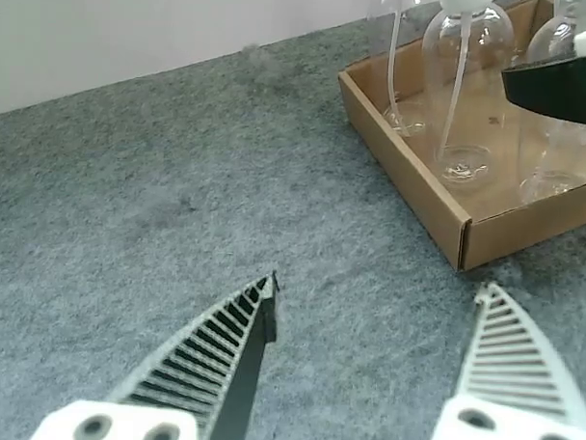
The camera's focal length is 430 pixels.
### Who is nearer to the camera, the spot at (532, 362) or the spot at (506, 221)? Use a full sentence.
Measured from the camera, the closer of the spot at (532, 362) and the spot at (506, 221) is the spot at (532, 362).

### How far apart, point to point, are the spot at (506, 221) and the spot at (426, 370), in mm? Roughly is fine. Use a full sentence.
The segment joining the spot at (506, 221) and the spot at (426, 370) has a length of 77 mm.

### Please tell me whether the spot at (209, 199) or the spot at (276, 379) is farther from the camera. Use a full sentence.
From the camera's viewpoint, the farther of the spot at (209, 199) and the spot at (276, 379) is the spot at (209, 199).

